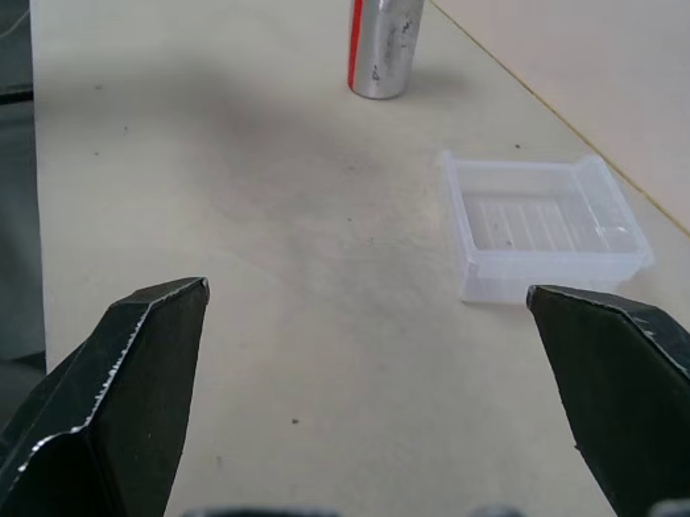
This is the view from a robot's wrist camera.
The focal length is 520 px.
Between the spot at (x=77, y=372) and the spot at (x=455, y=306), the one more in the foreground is the spot at (x=77, y=372).
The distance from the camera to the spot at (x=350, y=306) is 0.274 meters.
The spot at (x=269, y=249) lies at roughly 0.296 meters from the camera.
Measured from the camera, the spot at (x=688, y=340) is 0.070 meters away.
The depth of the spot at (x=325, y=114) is 0.382 meters.
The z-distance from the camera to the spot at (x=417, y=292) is 0.284 meters.
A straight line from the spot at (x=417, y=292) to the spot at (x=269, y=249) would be 0.086 meters long.
